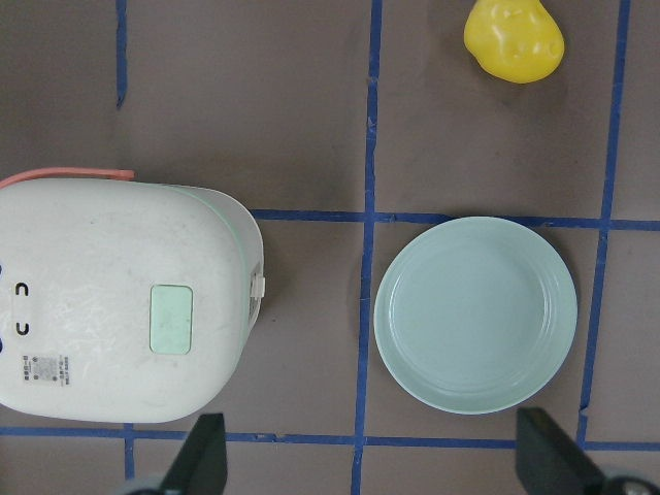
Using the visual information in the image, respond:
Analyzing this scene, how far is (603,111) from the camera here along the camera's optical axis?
0.462m

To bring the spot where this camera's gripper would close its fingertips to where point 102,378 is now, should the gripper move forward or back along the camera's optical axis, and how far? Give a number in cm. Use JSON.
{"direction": "forward", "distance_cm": 14.5}

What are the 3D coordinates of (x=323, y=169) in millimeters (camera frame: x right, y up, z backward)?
(-13, 74, -469)

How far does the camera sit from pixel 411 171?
18.51 inches

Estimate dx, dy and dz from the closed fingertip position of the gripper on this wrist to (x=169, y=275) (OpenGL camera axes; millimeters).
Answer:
(-115, 40, -137)

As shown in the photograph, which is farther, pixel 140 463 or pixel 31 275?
pixel 140 463

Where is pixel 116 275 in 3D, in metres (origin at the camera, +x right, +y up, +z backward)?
(-0.137, -0.020, -0.295)

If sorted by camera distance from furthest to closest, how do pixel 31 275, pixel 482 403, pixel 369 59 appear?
pixel 482 403
pixel 369 59
pixel 31 275

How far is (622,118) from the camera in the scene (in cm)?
46.3

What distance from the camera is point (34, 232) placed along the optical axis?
0.293 m

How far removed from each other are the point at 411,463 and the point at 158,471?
27.3cm

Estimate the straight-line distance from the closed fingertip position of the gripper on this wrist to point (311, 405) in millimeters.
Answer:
362

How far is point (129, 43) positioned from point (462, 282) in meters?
0.397

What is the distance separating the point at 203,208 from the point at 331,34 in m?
0.241

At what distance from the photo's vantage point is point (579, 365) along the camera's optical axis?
497mm

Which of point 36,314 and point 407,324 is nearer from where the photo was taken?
point 36,314

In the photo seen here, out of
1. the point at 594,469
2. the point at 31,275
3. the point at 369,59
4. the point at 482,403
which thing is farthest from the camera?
the point at 482,403

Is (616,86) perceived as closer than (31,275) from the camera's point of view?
No

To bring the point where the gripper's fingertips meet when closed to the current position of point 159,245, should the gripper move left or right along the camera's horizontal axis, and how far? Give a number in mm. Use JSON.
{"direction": "left", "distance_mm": 120}

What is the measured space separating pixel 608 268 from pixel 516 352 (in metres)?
0.127

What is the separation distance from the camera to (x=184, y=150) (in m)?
0.466

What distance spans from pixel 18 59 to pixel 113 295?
31.2 cm

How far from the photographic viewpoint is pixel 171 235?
0.970 feet

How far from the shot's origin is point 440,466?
51.2 cm

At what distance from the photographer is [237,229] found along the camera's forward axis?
1.150 feet

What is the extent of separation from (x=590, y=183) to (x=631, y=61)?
121mm

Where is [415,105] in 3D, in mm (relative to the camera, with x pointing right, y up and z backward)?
(76, 134, -461)
